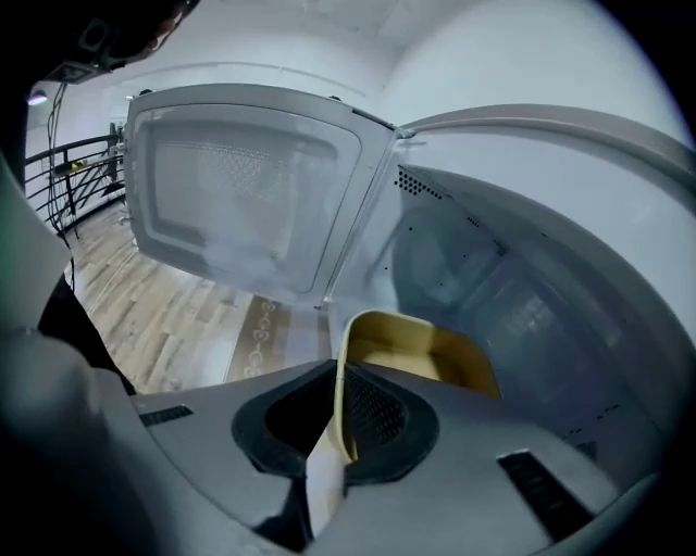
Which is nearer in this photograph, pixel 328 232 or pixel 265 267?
pixel 328 232

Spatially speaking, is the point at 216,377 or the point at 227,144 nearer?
the point at 227,144

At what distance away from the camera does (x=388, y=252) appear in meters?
0.21

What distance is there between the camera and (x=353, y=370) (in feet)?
0.32

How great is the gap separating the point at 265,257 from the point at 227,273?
71mm

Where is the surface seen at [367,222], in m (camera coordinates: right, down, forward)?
(0.020, -0.059, 0.169)

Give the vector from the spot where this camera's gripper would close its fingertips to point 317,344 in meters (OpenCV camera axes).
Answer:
(-0.038, 0.045, 0.120)

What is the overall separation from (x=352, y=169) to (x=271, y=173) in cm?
7.9

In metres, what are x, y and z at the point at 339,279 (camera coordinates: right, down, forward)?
(-0.011, 0.003, 0.220)

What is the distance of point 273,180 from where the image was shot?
14.1 cm

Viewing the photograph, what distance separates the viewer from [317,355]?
0.707 feet

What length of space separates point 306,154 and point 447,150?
0.382 ft

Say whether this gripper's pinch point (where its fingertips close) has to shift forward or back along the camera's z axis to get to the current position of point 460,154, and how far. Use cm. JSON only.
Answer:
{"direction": "back", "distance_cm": 3.9}

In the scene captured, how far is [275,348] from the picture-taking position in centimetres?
20.1

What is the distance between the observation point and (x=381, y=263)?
224 millimetres

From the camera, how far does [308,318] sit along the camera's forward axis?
0.815 ft

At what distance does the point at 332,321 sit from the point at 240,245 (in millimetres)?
161

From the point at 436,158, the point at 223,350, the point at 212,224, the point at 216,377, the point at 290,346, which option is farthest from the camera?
the point at 223,350

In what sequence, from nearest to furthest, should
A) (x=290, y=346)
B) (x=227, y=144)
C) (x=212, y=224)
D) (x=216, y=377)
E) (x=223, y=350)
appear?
1. (x=227, y=144)
2. (x=212, y=224)
3. (x=290, y=346)
4. (x=216, y=377)
5. (x=223, y=350)

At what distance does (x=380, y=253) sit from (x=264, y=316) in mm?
186

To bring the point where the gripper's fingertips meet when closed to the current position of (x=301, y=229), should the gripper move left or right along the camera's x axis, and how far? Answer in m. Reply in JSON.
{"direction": "left", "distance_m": 0.044}

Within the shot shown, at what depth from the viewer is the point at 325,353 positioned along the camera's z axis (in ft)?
0.73

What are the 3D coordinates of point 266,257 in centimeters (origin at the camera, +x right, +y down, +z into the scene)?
(-10.2, -2.5, 19.4)

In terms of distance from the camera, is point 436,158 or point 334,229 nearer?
point 436,158

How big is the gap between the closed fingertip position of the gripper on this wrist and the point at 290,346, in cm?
13.5

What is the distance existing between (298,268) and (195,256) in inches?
6.13

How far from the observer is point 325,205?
0.16 metres
